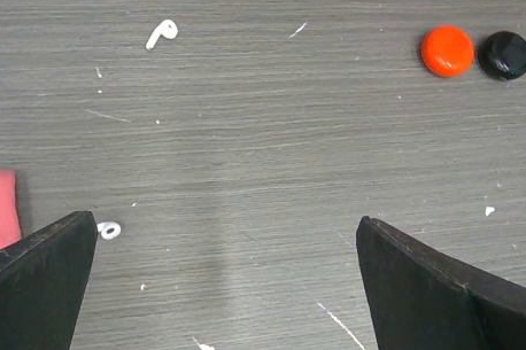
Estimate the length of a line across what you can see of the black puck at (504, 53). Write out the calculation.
Real size ≈ 4.8 cm
Opposite edges: (504, 31), (504, 79)
Apparent size = 79 - 31 = 48 px
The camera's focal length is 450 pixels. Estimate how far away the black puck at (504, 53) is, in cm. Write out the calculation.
Distance = focal length · real size / apparent size = 450 · 4.8 / 48 = 45.0 cm
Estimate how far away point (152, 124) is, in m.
0.38
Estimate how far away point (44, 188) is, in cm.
35.6
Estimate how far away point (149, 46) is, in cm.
39.3
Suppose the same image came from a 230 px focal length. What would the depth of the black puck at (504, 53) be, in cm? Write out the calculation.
Distance = focal length · real size / apparent size = 230 · 4.8 / 48 = 23.0 cm
